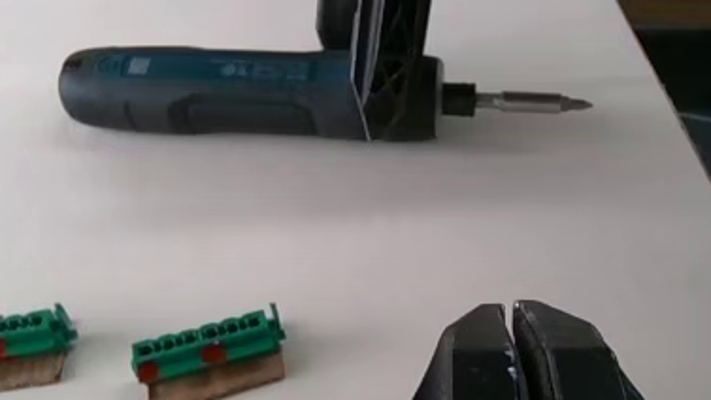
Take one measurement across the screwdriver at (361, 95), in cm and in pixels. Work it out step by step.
True span ≈ 23.4 cm
Endpoints: (59, 88), (583, 101)
Apparent span = √((583 - 59)² + (101 - 88)²) = 524 px
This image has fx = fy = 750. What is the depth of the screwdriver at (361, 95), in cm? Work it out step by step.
Depth = focal length · true span / apparent span = 750 · 23.4 / 524 = 33.5 cm
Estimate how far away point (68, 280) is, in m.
0.28
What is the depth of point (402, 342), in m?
0.26
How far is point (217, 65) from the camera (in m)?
0.31
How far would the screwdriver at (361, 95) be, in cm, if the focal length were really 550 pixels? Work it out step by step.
Depth = focal length · true span / apparent span = 550 · 23.4 / 524 = 24.6 cm
